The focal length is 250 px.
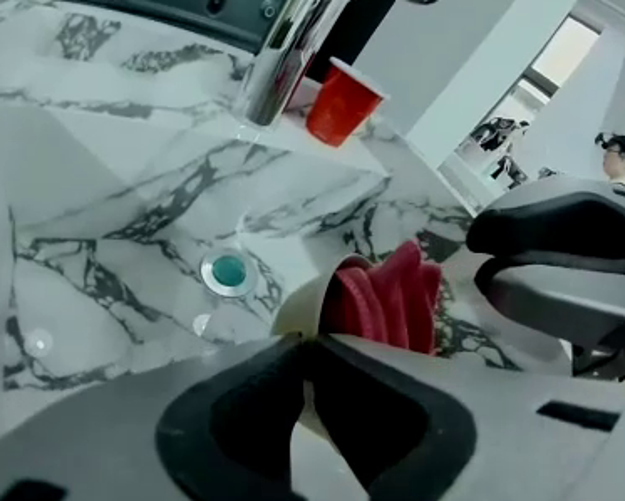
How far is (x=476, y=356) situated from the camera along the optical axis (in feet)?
0.829

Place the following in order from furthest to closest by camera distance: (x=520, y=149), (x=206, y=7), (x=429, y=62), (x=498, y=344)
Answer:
(x=520, y=149) → (x=429, y=62) → (x=206, y=7) → (x=498, y=344)

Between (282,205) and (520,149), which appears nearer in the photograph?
(282,205)

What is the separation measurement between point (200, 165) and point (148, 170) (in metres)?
0.040

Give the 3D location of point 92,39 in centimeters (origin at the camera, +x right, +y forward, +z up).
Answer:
(-16.9, 11.3, 15.4)

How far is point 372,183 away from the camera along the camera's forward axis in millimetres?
307

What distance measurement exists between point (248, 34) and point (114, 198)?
425 mm

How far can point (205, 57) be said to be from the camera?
0.555 feet

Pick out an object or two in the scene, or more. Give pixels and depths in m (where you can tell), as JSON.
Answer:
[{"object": "cream bowl", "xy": [297, 310]}, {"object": "marble bench", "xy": [103, 89], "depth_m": 0.122}]

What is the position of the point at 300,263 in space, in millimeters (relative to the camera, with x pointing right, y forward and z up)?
(-15, 321, -17)

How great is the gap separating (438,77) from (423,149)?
0.151 metres

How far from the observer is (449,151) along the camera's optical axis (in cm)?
52.0

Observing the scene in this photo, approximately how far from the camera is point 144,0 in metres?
0.227

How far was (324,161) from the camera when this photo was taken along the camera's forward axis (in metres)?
0.237

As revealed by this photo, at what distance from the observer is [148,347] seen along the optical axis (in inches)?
6.90

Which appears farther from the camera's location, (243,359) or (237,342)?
(237,342)

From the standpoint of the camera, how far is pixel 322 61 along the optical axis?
26.52 inches

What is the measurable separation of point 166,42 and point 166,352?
251 millimetres
